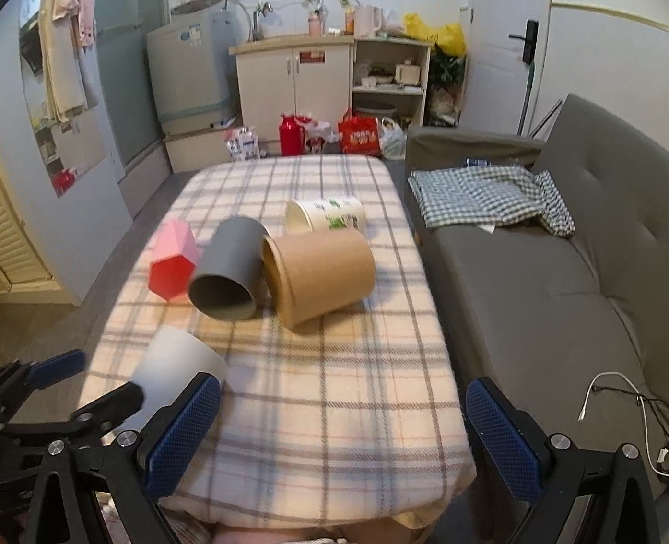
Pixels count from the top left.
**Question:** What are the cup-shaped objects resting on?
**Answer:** A table with a plaid tablecloth

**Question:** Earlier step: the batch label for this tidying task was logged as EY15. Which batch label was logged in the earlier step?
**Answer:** The batch label logged was EY15.

**Question:** Please tell me the depth of point (402,296) as seen from the camera. Give it in cm. Roughly is fine. Reply in plain English.
**Answer:** From the lens, point (402,296) is about 32 centimeters away.

**Question:** Of the checked cloth at (488,194) and point (102,191), which sits deeper in the scene? Reply in plain English.
**Answer:** Checking the checked cloth at (488,194) against point (102,191), the farther from the camera turns out to be point (102,191).

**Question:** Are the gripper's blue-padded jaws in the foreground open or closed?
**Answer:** The gripper is open.

**Question:** Out of the white printed cup at (325,213) and the grey sofa at (584,276), which one is the farther away? Reply in plain English.
**Answer:** From the camera's viewpoint, the farther of the white printed cup at (325,213) and the grey sofa at (584,276) is the grey sofa.

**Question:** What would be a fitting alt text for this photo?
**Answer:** Robot gripper jaws in front of several cup-shaped objects lying on a plaid-covered table beside a grey sofa.

